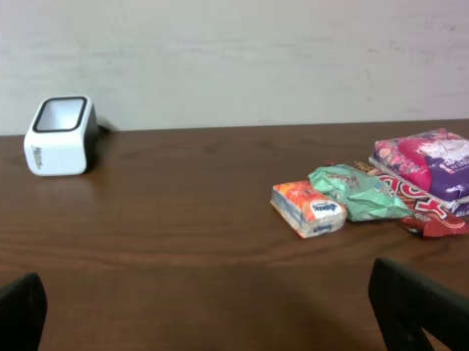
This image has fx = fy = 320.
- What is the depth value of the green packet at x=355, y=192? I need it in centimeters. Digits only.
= 35.0
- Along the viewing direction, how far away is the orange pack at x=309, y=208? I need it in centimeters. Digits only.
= 34.1
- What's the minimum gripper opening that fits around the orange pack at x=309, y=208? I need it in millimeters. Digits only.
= 50
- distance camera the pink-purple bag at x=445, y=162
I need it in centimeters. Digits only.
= 35.9
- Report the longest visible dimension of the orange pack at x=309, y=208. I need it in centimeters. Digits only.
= 8.1
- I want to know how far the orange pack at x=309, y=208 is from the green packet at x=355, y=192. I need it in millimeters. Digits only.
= 57
